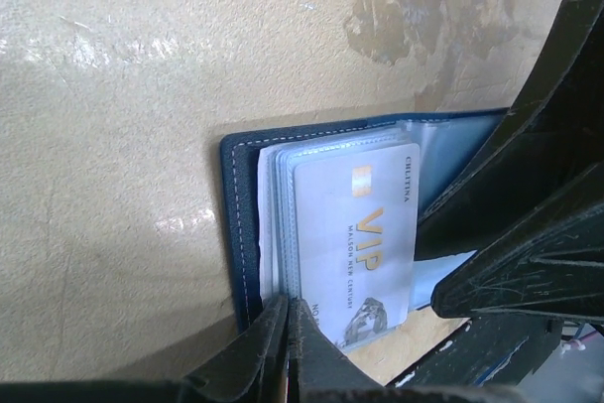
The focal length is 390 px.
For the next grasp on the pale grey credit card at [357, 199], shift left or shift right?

Right.

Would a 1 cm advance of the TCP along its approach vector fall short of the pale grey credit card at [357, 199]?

Yes.

